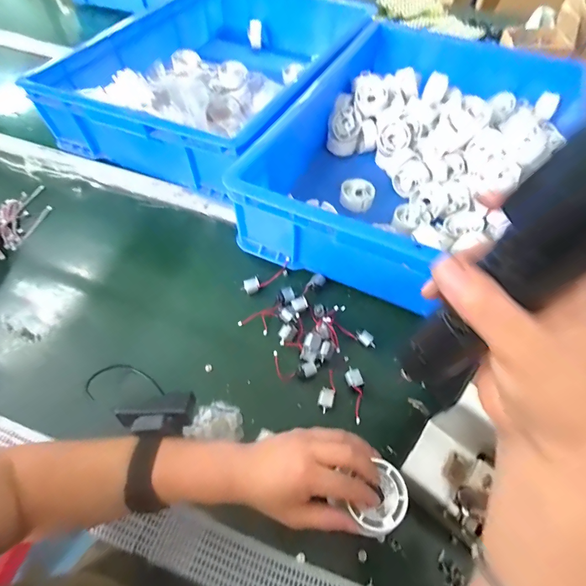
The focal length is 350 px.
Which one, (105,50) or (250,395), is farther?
(105,50)

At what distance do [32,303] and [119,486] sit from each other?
0.33 metres

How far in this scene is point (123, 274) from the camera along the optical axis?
53.9 cm

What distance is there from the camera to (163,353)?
47.1 centimetres

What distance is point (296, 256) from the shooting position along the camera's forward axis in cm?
48.5

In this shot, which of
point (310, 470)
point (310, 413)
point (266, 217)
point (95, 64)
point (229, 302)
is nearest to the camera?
point (310, 470)

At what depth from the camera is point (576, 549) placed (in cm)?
15.1

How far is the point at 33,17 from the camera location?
1.29 metres

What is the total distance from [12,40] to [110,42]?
719 millimetres

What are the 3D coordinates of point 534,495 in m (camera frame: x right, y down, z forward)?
(0.112, 0.094, 0.162)

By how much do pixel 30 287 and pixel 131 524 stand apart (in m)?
0.36

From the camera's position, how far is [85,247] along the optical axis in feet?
1.81

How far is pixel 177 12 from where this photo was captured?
81.5cm

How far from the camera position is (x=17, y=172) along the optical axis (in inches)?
24.83

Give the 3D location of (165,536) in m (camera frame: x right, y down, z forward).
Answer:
(-0.126, 0.239, 0.344)

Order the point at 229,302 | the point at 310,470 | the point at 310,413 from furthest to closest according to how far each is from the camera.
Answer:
the point at 229,302
the point at 310,413
the point at 310,470

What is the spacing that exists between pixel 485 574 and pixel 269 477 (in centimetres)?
15.8

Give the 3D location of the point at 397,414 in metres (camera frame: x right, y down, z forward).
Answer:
(0.126, 0.146, 0.422)

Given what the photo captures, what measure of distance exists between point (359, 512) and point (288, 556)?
108 mm

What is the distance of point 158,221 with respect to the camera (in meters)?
0.57

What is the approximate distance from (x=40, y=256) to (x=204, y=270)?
0.26 m

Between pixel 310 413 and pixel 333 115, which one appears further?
pixel 333 115

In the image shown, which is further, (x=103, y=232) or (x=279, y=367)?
(x=103, y=232)
